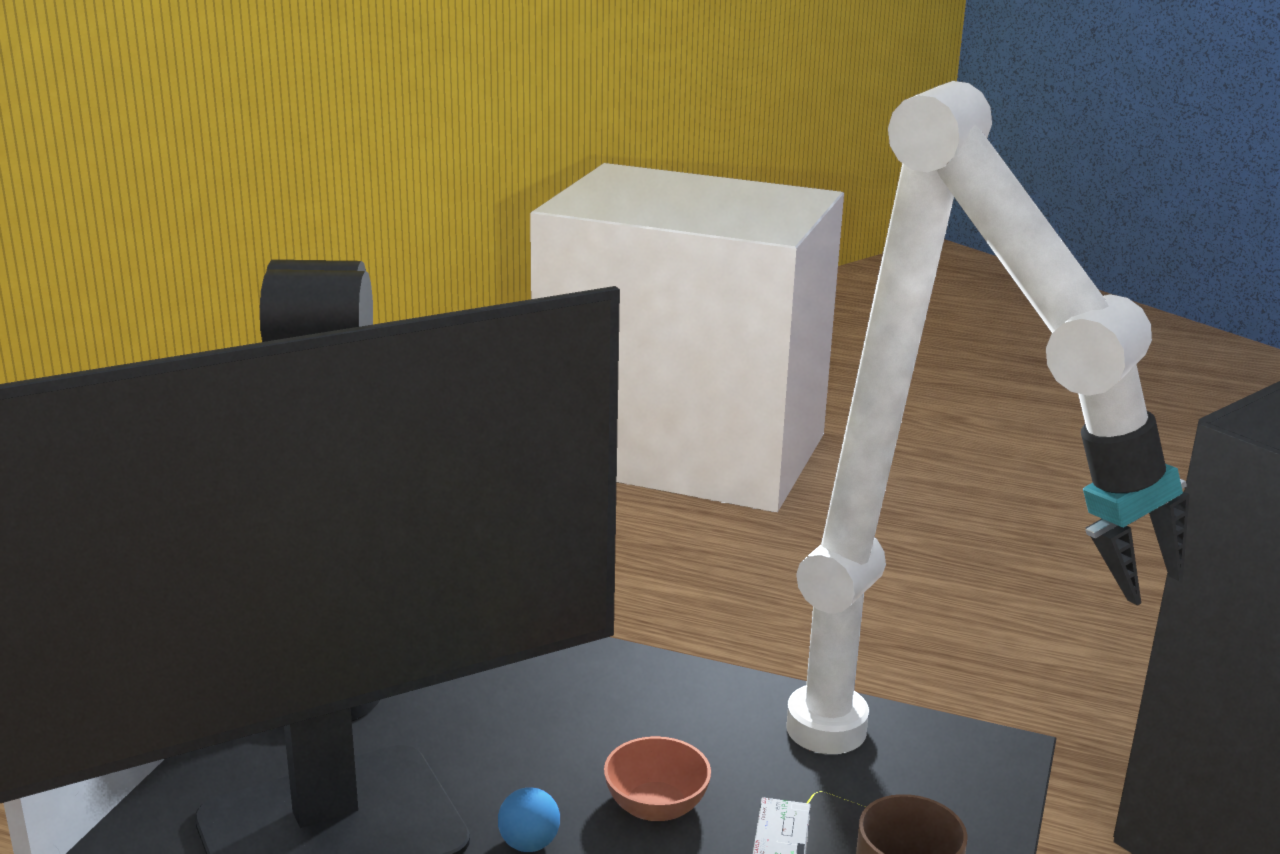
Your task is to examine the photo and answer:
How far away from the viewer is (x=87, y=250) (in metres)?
3.40

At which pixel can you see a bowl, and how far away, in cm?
(657, 777), 142.3 cm

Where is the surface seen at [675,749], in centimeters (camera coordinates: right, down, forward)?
(3.4, 31.2, 142.3)

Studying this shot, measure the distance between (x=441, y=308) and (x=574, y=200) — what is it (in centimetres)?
74.9

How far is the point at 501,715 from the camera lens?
1517mm

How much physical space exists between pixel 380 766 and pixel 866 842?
19.21 inches

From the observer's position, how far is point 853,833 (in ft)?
4.45

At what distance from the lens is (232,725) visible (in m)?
1.25

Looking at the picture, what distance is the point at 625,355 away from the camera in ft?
11.46

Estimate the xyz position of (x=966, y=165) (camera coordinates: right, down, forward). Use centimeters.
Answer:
(26.0, -20.9, 117.4)

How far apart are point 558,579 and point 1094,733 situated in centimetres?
175.1

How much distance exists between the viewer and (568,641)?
4.568 ft

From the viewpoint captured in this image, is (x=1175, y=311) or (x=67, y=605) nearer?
(x=67, y=605)

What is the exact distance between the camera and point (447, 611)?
1.31 meters

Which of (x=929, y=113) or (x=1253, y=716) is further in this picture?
(x=1253, y=716)

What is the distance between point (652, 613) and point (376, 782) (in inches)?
68.33

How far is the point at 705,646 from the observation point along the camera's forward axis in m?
3.01
